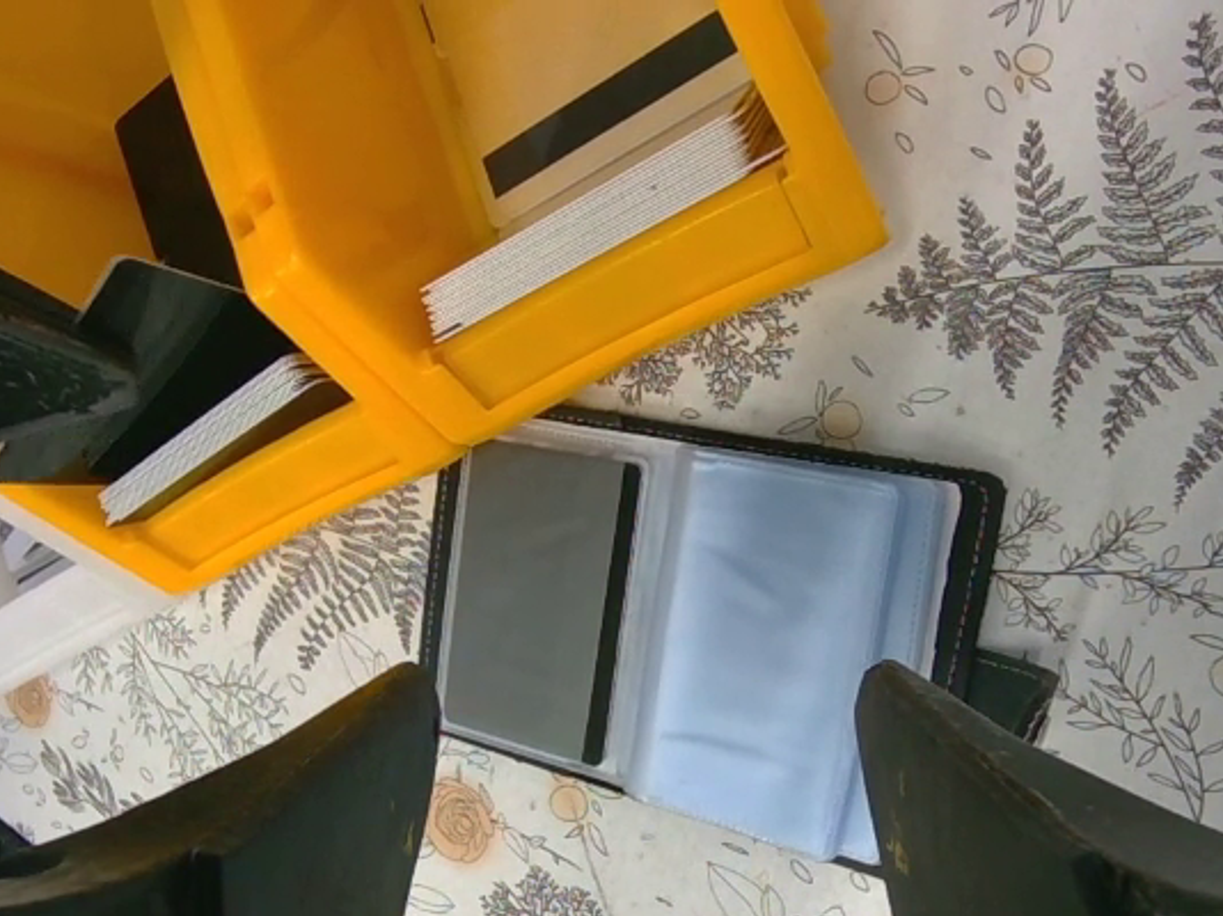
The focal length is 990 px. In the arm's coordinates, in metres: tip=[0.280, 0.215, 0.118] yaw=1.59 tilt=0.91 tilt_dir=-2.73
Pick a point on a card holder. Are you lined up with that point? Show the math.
Card holder: pixel (800, 562)
Spot straight below the gripper: (837, 612)
Gap right in the picture ≈ -0.010 m
Gap up in the picture ≈ 0.012 m
Picture right, in the arm's axes = (cos(yaw), sin(yaw)) = (cos(1.59), sin(1.59)) = (-0.019, 1.000)
Picture up, in the arm's axes = (-sin(yaw), cos(yaw)) = (-1.000, -0.019)
Move = gap right * picture right + gap up * picture up = -0.010 * (-0.019, 1.000) + 0.012 * (-1.000, -0.019) = (-0.012, -0.010) m
Goal = tip + move = (0.280, 0.215) + (-0.012, -0.010) = (0.268, 0.205) m
Length of the move = sqrt((-0.012)^2 + (-0.010)^2) = 0.016 m
Lined up (within 0.02 m)? 0.016 < 0.02, so yes
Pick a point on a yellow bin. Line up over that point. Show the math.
Yellow bin: pixel (3, 81)
Spot straight below the gripper: (837, 612)
Gap right in the picture ≈ -0.252 m
Gap up in the picture ≈ 0.160 m
Picture right, in the arm's axes = (cos(yaw), sin(yaw)) = (cos(1.59), sin(1.59)) = (-0.019, 1.000)
Picture up, in the arm's axes = (-sin(yaw), cos(yaw)) = (-1.000, -0.019)
Move = gap right * picture right + gap up * picture up = -0.252 * (-0.019, 1.000) + 0.160 * (-1.000, -0.019) = (-0.155, -0.255) m
Goal = tip + move = (0.280, 0.215) + (-0.155, -0.255) = (0.125, -0.040) m
Length of the move = sqrt((-0.155)^2 + (-0.255)^2) = 0.298 m
Lined up to begin with (within 0.02 m)? 0.298 >= 0.02, so no
